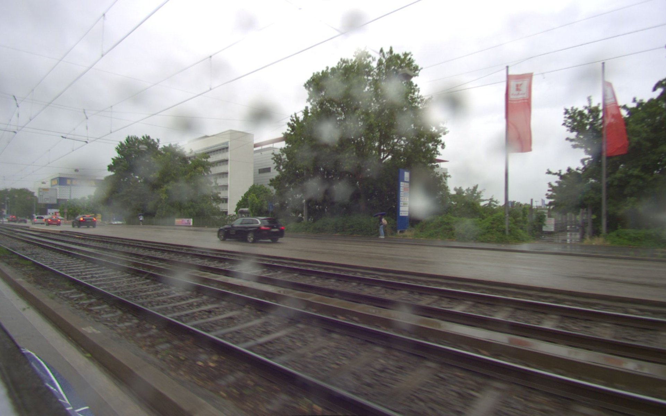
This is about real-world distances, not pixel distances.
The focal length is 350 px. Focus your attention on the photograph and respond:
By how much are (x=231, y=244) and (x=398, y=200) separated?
14.3 m

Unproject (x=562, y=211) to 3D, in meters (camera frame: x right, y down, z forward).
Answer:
(15.90, 0.28, 23.44)

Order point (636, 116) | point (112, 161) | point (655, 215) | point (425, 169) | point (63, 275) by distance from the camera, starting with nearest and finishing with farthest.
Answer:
point (63, 275)
point (655, 215)
point (636, 116)
point (425, 169)
point (112, 161)

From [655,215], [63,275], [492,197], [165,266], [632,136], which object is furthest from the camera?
[492,197]

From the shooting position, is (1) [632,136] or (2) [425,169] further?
(2) [425,169]

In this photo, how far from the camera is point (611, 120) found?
19397mm

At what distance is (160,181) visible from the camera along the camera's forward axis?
60105mm

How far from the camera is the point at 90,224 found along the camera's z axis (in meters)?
44.0

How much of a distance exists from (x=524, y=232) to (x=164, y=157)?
179ft

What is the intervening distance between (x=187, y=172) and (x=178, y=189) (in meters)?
4.68

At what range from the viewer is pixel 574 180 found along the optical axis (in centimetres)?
2257

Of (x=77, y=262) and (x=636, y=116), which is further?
(x=636, y=116)

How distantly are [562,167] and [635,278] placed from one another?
1587cm

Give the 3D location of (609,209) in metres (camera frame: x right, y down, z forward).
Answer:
(17.95, 0.19, 22.08)

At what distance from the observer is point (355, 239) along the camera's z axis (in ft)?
85.9

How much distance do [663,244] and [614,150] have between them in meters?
5.30

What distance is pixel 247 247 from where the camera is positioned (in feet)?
59.6

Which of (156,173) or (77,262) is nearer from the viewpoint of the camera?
(77,262)

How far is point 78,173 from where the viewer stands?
5094 cm

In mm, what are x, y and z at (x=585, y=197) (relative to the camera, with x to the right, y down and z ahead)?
(15316, -556, 20608)

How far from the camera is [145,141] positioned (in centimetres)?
6404

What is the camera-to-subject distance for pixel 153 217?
200 ft

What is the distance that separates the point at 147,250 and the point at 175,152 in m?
47.8
